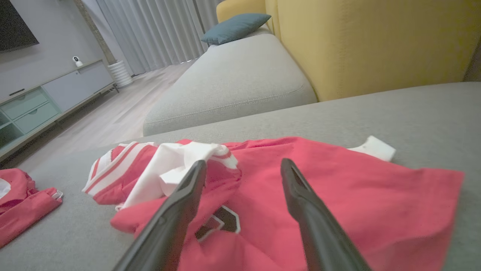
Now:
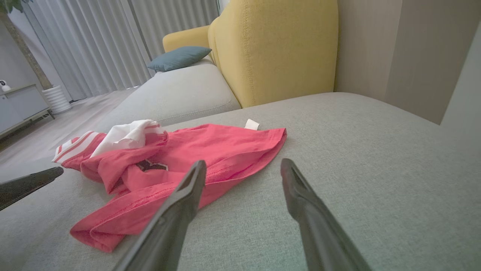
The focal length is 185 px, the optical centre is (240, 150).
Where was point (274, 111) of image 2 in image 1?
[397, 114]
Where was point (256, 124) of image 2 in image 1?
[389, 149]
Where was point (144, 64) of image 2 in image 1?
[197, 37]
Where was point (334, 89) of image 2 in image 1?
[465, 76]
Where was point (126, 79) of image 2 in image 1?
[180, 53]
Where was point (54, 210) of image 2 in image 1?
[89, 256]
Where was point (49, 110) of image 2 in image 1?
[114, 84]
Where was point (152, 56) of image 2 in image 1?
[205, 28]
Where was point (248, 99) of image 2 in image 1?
[330, 85]
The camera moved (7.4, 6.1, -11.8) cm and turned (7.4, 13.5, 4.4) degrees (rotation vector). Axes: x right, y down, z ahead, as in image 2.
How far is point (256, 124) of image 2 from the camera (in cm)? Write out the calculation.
Match in image 1: (389, 149)
Lens distortion: small
With the camera's turn undone = (389, 149) rotated by (-7.4, -13.5, -4.4) degrees = (328, 163)
Parallax in x = 328 - 256 = 72 px
Pixels from centre = 328 - 240 = 88 px
Depth = (focal length * move right - pixels from centre * move ahead) / parallax = (185 * 7.4 - 88 * (-11.8)) / 72 = (1369 - (-1038.4)) / 72 = 2407.4 / 72 = 33.4 cm
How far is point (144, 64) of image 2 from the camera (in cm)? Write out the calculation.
Match in image 1: (197, 37)
Lens distortion: small
With the camera's turn undone = (197, 37) rotated by (-7.4, -13.5, -4.4) degrees = (144, 65)
Parallax in y = 65 - 64 = 1 px, too small to triangulate
Depth ≈ 331.1 cm
